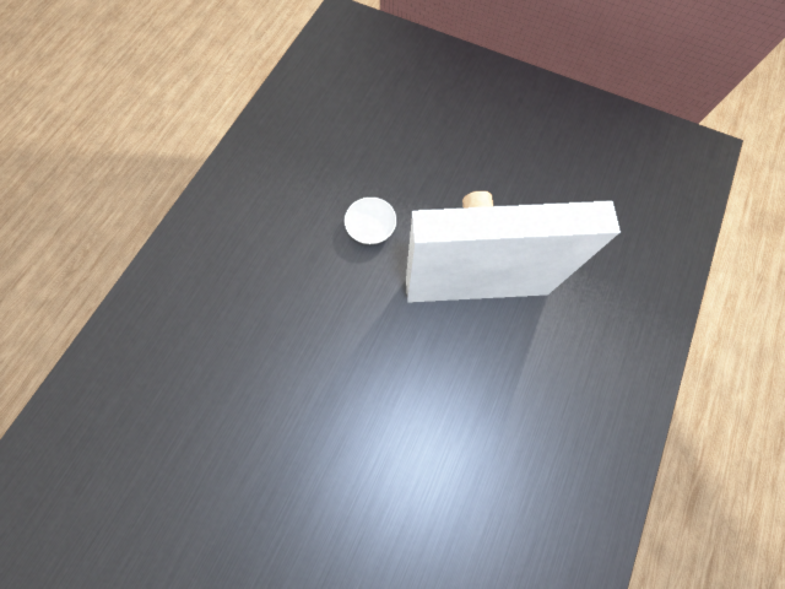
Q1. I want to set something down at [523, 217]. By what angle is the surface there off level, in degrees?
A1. 0

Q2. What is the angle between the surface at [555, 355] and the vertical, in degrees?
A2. 90

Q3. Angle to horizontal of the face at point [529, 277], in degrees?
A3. 90

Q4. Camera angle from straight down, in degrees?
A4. 18

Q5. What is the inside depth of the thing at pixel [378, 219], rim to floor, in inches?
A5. 0.5

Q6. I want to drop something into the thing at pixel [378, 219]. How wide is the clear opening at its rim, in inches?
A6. 2.3

